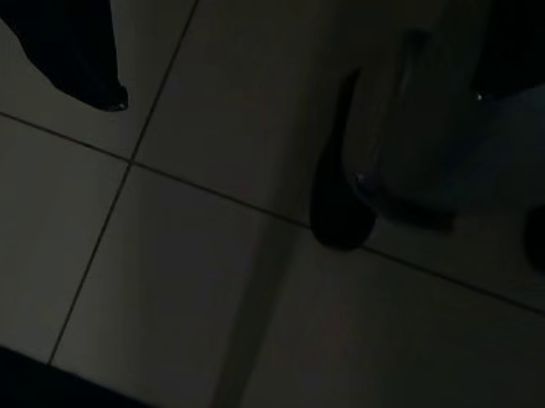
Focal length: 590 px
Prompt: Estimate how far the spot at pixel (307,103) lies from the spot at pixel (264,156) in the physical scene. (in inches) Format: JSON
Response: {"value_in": 3.0}

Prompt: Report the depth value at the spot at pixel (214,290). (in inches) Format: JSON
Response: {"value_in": 25.0}

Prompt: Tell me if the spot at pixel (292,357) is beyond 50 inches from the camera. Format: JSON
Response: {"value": false}

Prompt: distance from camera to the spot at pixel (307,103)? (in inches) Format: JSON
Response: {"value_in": 25.4}

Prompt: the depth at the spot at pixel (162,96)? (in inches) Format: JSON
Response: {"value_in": 25.7}

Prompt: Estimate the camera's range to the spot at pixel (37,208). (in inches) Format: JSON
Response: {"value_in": 25.5}

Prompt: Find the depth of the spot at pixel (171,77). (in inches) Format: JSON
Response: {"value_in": 25.7}

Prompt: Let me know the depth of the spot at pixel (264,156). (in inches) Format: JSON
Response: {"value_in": 25.3}

